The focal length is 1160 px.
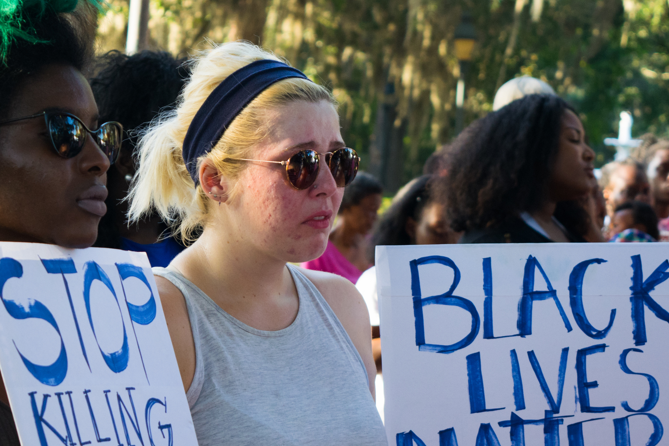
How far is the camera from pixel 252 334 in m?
2.18

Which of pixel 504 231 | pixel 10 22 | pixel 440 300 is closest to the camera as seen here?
pixel 10 22

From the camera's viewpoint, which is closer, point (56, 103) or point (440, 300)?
point (56, 103)

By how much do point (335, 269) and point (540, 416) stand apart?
289cm

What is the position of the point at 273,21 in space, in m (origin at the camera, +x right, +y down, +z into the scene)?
(-0.85, -2.79, 16.16)

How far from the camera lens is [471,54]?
1519 centimetres

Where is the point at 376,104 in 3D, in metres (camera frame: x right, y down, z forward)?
(0.81, -2.31, 22.69)

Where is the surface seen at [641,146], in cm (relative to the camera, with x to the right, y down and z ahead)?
(235, -58, 900)

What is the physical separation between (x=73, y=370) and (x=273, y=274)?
0.58m

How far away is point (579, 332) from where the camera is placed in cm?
282

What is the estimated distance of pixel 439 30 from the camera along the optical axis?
62.2 feet

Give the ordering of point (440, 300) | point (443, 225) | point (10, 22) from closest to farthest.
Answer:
point (10, 22), point (440, 300), point (443, 225)

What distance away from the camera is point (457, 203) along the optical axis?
3990 mm

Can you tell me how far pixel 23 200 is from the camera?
1.86 m

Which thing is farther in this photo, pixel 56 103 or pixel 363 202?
pixel 363 202

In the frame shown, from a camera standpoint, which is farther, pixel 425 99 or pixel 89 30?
pixel 425 99

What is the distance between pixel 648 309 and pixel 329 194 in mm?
1037

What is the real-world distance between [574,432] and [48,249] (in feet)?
4.72

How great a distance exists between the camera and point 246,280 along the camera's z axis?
89.1 inches

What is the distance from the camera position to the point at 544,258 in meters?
2.84

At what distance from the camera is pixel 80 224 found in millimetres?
1916

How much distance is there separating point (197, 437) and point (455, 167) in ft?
7.37

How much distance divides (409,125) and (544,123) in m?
16.4
